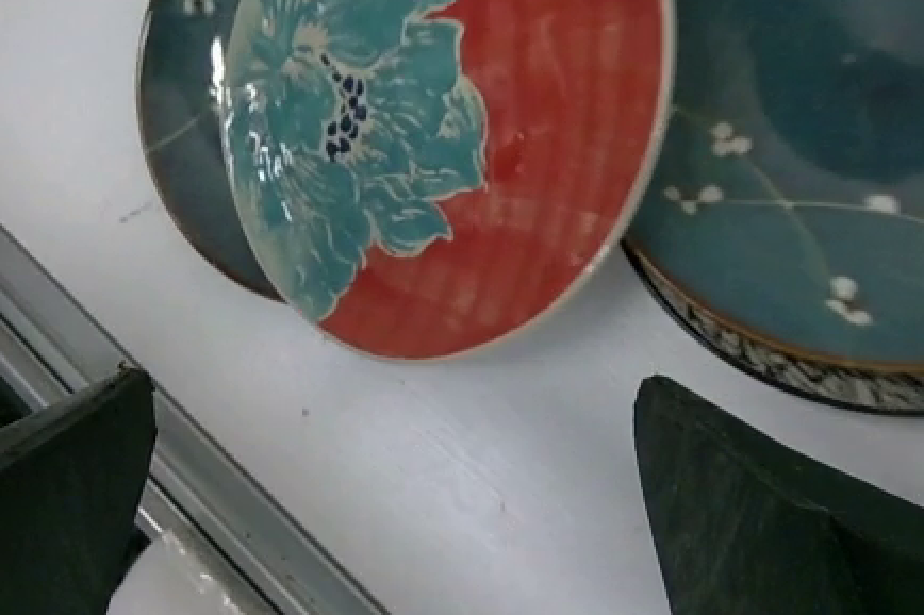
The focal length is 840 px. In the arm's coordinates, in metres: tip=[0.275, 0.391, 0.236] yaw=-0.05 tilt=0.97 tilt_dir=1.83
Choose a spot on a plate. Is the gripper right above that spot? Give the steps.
Plate: at (450, 58)
Going straight down, the gripper lands at: (619, 350)
Error right in the picture ≈ -0.057 m
Error up in the picture ≈ 0.114 m
Picture right, in the arm's axes = (cos(yaw), sin(yaw)) = (cos(-0.05), sin(-0.05)) = (0.999, -0.050)
Picture up, in the arm's axes = (-sin(yaw), cos(yaw)) = (0.050, 0.999)
Move = error right * picture right + error up * picture up = -0.057 * (0.999, -0.050) + 0.114 * (0.050, 0.999) = (-0.051, 0.117) m
New position = tip + move = (0.275, 0.391) + (-0.051, 0.117) = (0.224, 0.508) m
Length of the move = sqrt((-0.051)^2 + 0.117^2) = 0.128 m
Lined up (within 0.02 m)? 0.128 >= 0.02, so no
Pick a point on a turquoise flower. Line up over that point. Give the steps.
Turquoise flower: at (354, 115)
Going straight down, the gripper lands at: (619, 350)
Error right in the picture ≈ -0.106 m
Error up in the picture ≈ 0.099 m
Picture right, in the arm's axes = (cos(yaw), sin(yaw)) = (cos(-0.05), sin(-0.05)) = (0.999, -0.050)
Picture up, in the arm's axes = (-sin(yaw), cos(yaw)) = (0.050, 0.999)
Move = error right * picture right + error up * picture up = -0.106 * (0.999, -0.050) + 0.099 * (0.050, 0.999) = (-0.101, 0.104) m
New position = tip + move = (0.275, 0.391) + (-0.101, 0.104) = (0.174, 0.495) m
Length of the move = sqrt((-0.101)^2 + 0.104^2) = 0.145 m
Already lined up (within 0.02 m)? 0.145 >= 0.02, so no
